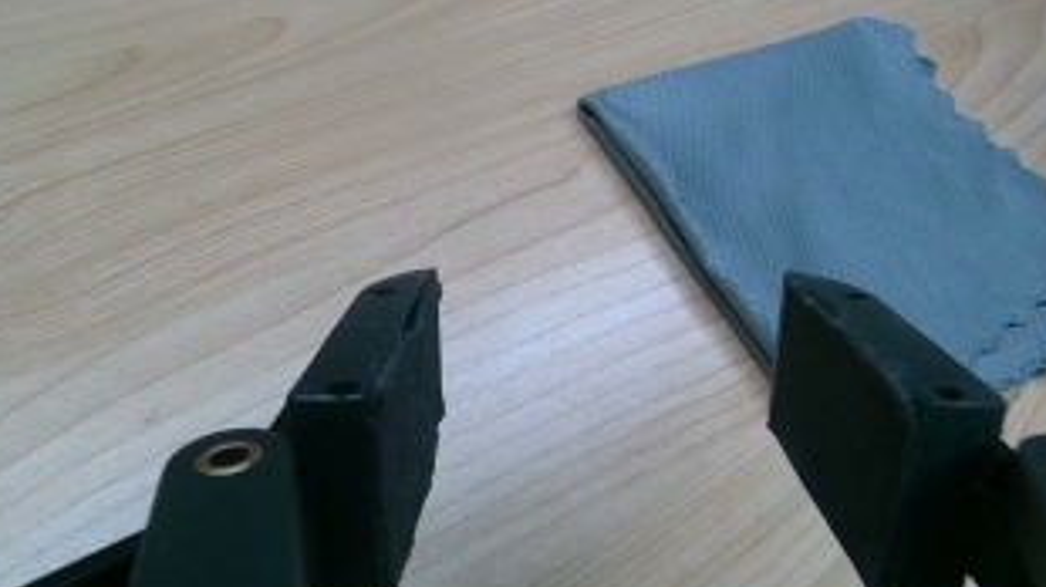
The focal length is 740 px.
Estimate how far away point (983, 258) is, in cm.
20.2
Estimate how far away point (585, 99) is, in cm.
21.3
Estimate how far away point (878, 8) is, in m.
0.276
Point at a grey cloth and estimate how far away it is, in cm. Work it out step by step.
Pixel: (808, 163)
Edge pixels: (701, 65), (1020, 380)
Apparent size = √((1020 − 701)² + (380 − 65)²) = 448 px
Real size ≈ 12.2 cm
Distance = focal length × real size ÷ apparent size = 740 × 12.2 ÷ 448 = 20.2 cm
